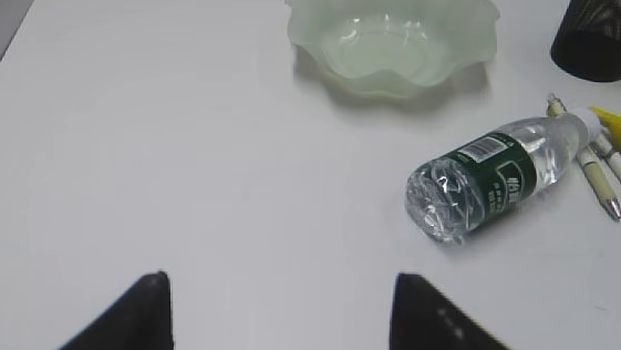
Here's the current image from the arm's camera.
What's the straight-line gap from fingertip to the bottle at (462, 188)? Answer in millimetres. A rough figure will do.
The bottle at (462, 188) is 304 millimetres away.
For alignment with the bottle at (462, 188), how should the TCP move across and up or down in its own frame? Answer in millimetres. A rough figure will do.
You'd move 135 millimetres to the right and 80 millimetres down.
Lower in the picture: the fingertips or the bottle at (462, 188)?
In the picture, the fingertips appear lower than the bottle at (462, 188).
